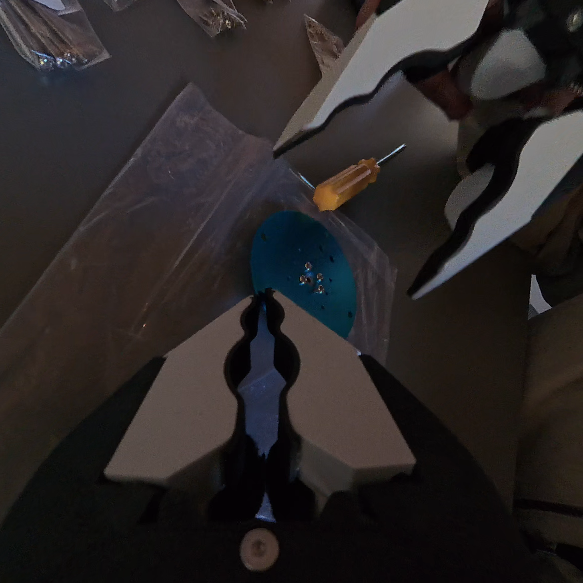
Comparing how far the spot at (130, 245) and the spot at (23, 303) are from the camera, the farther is the spot at (130, 245).
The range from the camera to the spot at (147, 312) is 13 cm.
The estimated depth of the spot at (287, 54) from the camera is 25 cm.
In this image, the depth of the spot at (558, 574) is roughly 23 cm.
